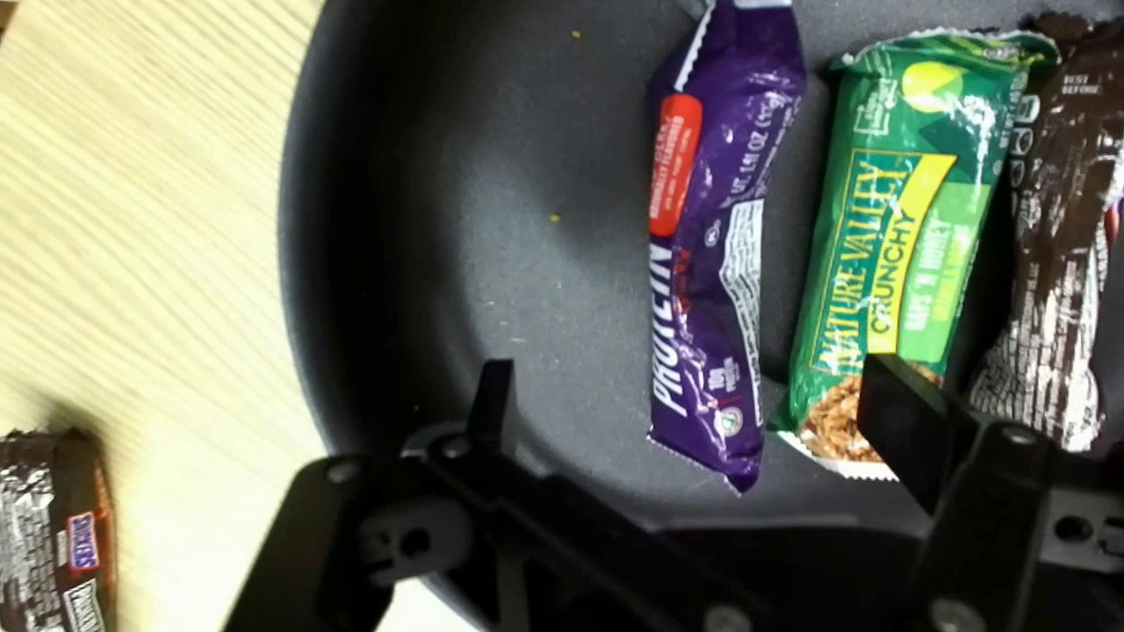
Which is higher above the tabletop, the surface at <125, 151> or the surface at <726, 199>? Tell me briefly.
The surface at <726, 199> is higher.
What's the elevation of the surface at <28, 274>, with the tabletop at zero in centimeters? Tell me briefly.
It's 0.0 cm up.
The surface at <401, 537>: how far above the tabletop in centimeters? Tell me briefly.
Its height is 12.7 cm.
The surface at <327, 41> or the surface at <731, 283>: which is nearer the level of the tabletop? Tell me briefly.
The surface at <731, 283> is lower.
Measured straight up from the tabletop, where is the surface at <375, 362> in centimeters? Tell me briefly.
It's 3.9 cm up.
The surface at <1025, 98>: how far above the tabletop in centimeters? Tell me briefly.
Its height is 2.1 cm.
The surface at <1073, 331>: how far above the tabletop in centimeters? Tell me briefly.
It's 3.6 cm up.
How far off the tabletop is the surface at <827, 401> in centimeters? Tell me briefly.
It's 2.5 cm up.
